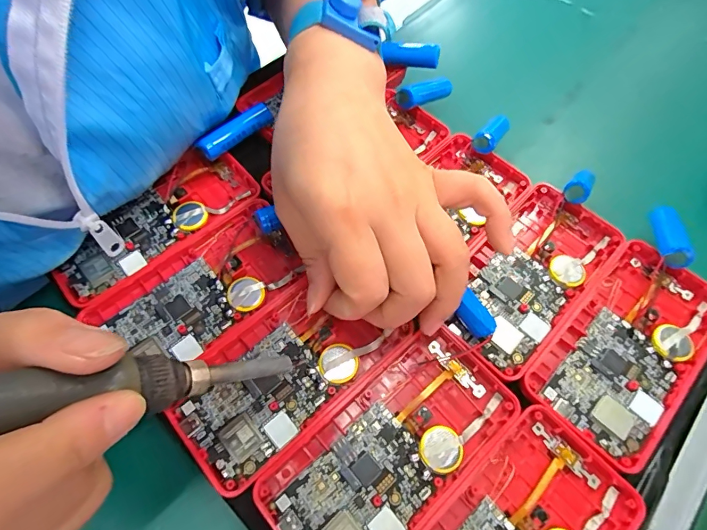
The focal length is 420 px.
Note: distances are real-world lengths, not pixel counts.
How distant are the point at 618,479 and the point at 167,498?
210 millimetres

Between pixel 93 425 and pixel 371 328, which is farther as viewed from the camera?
pixel 371 328

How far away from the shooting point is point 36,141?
0.598 feet

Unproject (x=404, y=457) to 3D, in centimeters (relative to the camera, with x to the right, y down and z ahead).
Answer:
(2.4, 9.0, 19.5)

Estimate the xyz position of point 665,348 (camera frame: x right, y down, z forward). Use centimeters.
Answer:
(16.4, 4.4, 22.1)

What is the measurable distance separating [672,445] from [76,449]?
26.5cm

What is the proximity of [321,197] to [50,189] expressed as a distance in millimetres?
138

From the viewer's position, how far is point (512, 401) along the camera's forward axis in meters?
0.206

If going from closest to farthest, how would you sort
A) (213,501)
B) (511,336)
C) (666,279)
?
(213,501), (511,336), (666,279)

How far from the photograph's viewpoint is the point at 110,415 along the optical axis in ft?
0.383

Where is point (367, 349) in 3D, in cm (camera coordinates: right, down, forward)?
(0.7, 4.4, 21.8)

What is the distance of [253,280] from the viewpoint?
23.3 cm

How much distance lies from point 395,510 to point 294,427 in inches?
2.29

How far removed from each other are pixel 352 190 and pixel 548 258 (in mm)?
136

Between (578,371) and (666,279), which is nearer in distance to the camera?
(578,371)

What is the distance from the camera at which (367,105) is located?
0.671 ft

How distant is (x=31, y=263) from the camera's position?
207 millimetres

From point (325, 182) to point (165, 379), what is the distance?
0.096 metres

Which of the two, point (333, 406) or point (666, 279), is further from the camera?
point (666, 279)

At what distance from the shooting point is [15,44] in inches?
5.58

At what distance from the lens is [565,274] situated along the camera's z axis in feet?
0.784

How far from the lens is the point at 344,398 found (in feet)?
0.676

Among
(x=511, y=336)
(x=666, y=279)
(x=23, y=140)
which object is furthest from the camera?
(x=666, y=279)
